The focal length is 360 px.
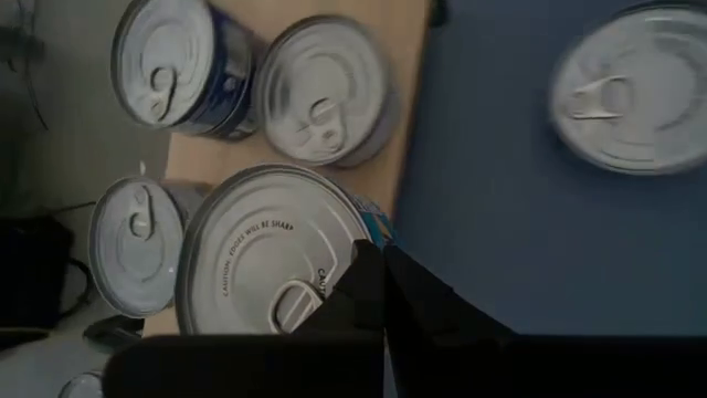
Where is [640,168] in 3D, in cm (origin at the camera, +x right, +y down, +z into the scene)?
(14.1, -1.7, 17.5)

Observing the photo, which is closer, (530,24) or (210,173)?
(530,24)

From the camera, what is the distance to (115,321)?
36.5cm

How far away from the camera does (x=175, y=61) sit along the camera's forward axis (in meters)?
0.203

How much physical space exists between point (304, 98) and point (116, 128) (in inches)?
72.70

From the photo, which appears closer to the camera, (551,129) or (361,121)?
(361,121)

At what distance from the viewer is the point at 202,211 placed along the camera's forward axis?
0.134 metres

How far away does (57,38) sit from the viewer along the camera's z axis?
1851mm

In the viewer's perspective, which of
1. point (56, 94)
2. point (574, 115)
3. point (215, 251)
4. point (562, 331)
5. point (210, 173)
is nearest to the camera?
point (215, 251)

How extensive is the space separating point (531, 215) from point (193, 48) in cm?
22.3

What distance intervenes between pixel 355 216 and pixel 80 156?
2168 millimetres

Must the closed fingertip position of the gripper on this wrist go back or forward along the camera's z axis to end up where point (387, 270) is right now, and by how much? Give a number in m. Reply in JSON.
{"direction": "back", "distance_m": 0.021}

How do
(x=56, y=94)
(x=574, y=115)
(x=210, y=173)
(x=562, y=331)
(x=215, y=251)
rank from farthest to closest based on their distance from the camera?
(x=56, y=94) > (x=210, y=173) > (x=562, y=331) > (x=574, y=115) > (x=215, y=251)

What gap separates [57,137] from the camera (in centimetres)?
184.5

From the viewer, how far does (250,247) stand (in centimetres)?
12.6

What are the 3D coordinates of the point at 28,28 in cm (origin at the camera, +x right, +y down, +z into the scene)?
(-181.2, -96.2, 196.4)

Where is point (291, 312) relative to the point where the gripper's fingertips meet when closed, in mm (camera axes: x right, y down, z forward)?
(-31, 17, 8)

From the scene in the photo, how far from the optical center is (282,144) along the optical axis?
20.9 centimetres

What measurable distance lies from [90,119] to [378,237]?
2.132m

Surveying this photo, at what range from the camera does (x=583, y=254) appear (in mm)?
211

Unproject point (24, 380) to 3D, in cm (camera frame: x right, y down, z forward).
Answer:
(-181.6, 98.0, 195.0)

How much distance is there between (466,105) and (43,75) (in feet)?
8.170

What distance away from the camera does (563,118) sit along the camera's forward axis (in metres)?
0.188

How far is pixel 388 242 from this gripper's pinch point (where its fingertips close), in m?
0.015

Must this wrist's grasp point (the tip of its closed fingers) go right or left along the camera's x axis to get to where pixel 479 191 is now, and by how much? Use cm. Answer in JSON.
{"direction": "right", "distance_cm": 7.2}

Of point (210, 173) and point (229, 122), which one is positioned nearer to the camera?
point (229, 122)

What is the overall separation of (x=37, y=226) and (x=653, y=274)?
2272mm
